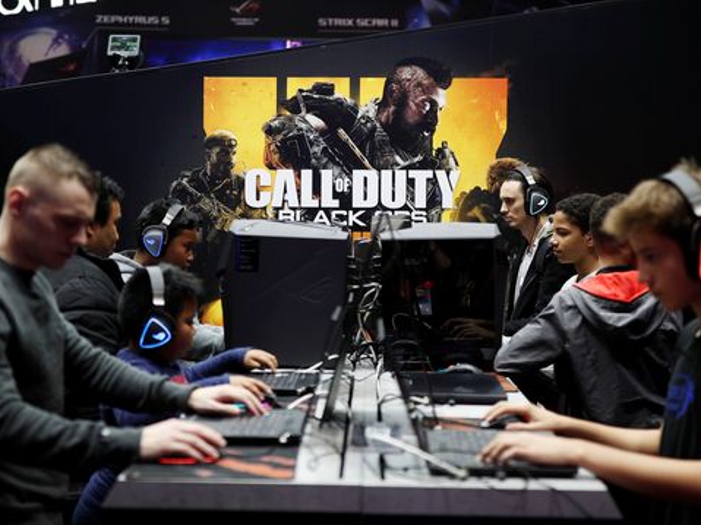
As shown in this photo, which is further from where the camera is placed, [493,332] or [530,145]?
[530,145]

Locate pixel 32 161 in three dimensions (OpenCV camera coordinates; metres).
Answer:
(-0.61, -0.19, 1.96)

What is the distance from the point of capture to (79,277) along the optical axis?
325cm

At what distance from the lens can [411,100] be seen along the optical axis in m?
5.73

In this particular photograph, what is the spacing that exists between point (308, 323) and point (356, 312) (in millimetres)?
329

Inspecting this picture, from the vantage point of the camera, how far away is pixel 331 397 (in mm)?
2395

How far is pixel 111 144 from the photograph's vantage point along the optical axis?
5.70m

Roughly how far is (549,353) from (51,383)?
175 cm

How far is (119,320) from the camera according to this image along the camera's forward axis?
10.1 feet

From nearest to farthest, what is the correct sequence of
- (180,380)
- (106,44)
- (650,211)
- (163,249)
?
1. (650,211)
2. (180,380)
3. (163,249)
4. (106,44)

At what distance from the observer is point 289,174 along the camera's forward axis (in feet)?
18.9

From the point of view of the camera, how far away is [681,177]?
193 cm

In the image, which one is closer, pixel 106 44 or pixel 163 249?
pixel 163 249

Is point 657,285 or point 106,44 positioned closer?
point 657,285

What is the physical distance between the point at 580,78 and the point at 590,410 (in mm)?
2759

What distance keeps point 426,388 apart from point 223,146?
3.29 m

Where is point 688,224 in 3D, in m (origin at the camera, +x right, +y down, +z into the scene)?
(0.60, -0.07, 1.87)

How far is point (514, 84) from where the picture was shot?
567cm

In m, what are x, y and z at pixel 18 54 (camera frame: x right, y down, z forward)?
(-2.67, -1.67, 8.24)

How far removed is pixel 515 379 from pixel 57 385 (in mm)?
2522

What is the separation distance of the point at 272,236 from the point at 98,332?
0.64 m

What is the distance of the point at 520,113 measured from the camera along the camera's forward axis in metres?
5.68

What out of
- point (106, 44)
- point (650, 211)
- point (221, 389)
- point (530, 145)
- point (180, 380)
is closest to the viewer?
point (650, 211)
